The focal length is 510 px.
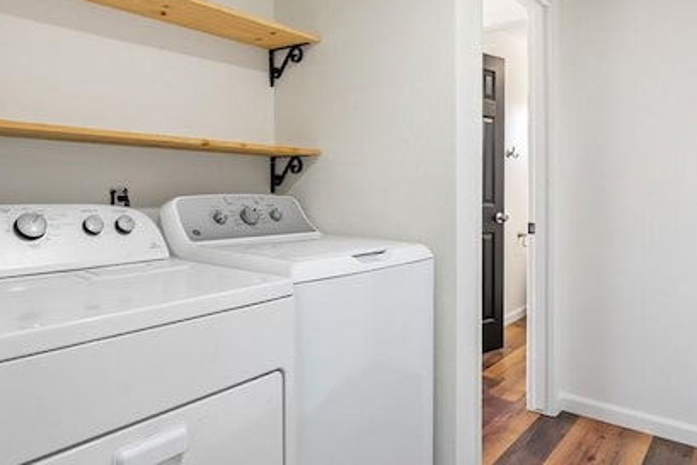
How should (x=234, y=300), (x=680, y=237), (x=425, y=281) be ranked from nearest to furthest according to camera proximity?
(x=234, y=300) → (x=425, y=281) → (x=680, y=237)

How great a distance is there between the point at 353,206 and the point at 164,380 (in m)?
1.12

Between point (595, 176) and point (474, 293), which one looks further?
point (595, 176)

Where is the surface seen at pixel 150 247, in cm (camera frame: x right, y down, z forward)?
(-59, 4, 151)

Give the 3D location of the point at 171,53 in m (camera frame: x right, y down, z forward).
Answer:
(-0.63, -0.64, 1.77)

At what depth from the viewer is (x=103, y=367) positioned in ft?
2.75

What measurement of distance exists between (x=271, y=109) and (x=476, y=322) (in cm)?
119

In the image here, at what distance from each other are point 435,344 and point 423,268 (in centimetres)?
31

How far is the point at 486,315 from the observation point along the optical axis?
337 cm

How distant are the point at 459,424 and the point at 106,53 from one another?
1.68 meters

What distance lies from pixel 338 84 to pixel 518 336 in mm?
2599

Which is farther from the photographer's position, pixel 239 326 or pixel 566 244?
pixel 566 244

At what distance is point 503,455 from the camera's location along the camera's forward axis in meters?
2.18

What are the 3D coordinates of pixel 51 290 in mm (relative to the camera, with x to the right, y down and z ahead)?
(-615, 118, 1051)

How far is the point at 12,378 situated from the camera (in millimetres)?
743

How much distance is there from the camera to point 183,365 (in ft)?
3.12

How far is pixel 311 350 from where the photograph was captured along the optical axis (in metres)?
1.25

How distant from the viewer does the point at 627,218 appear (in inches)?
93.3

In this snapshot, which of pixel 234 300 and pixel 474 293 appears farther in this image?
pixel 474 293

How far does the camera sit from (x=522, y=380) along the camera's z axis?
9.70 feet

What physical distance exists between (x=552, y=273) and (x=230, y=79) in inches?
68.6

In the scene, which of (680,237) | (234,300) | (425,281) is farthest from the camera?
(680,237)

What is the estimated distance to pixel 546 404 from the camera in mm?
2543
